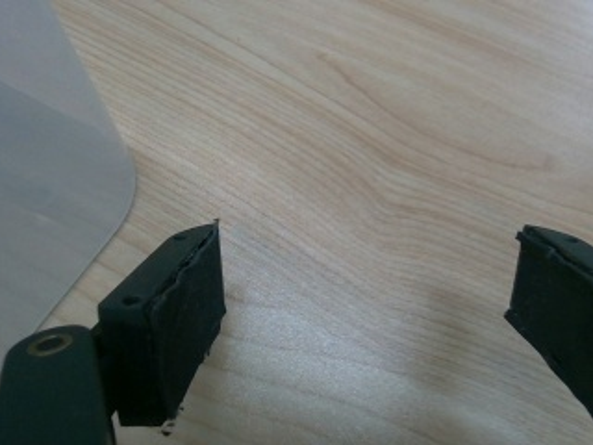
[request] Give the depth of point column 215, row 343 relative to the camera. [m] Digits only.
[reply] 0.113
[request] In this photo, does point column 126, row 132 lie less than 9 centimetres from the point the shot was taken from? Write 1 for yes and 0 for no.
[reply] 0
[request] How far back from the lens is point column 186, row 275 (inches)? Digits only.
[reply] 3.1
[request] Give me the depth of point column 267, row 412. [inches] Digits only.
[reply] 4.2
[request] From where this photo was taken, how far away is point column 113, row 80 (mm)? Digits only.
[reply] 152
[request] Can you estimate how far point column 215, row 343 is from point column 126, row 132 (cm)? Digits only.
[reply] 7.9
